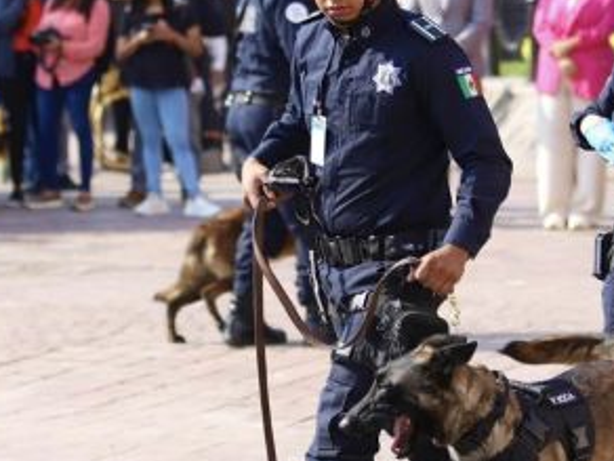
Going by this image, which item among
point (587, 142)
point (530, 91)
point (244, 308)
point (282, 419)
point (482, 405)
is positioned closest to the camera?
point (482, 405)

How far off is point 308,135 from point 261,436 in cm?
282

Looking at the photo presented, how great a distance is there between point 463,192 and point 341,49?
1.53 ft

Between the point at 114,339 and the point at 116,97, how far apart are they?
30.6 feet

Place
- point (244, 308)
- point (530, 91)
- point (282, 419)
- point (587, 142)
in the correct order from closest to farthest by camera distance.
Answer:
point (587, 142)
point (282, 419)
point (244, 308)
point (530, 91)

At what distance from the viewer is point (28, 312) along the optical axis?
14.1 m

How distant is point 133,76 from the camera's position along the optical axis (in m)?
19.3

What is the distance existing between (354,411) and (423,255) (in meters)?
0.63

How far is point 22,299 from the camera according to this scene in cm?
1468

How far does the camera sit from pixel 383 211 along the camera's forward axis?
23.4 ft

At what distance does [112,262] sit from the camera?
54.6 ft

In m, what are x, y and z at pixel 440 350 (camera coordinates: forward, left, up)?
(6.54, -0.29, -0.26)

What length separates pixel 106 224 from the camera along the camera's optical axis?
19272 millimetres

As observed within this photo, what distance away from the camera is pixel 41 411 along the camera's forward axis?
429 inches

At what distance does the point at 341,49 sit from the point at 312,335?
715 millimetres

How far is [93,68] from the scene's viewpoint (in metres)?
20.7

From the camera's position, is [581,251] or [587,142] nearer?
[587,142]

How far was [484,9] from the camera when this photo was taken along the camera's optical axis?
1814 centimetres

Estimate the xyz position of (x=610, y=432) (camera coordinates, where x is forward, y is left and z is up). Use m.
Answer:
(7.11, -0.72, -0.48)

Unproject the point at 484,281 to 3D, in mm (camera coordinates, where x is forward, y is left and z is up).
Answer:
(15088, -888, -252)

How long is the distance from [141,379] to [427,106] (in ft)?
15.6

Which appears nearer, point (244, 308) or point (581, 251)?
point (244, 308)

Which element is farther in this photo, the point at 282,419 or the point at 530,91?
the point at 530,91
